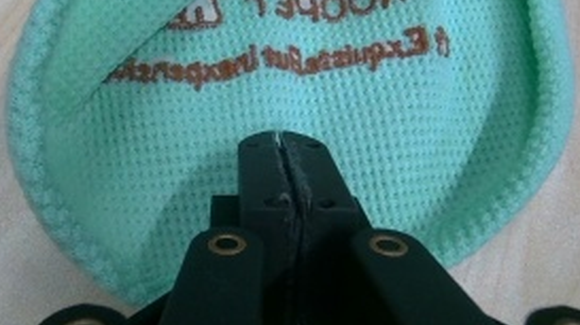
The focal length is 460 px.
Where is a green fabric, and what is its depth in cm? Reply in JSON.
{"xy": [436, 105], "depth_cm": 10.5}
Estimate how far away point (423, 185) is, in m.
0.11
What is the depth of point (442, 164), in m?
0.12
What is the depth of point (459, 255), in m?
0.11
